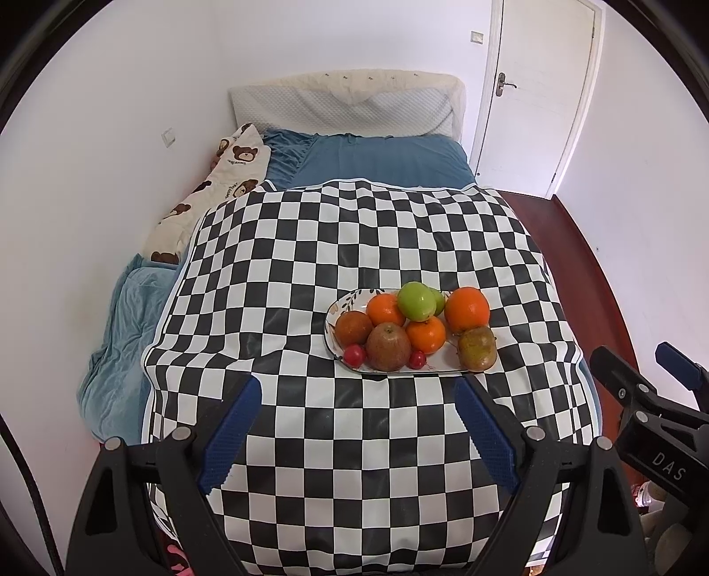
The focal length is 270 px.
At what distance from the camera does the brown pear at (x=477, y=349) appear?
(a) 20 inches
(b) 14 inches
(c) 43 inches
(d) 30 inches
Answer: b
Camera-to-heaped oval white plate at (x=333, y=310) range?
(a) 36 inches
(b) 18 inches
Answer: b
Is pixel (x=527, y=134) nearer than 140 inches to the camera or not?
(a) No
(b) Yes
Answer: b
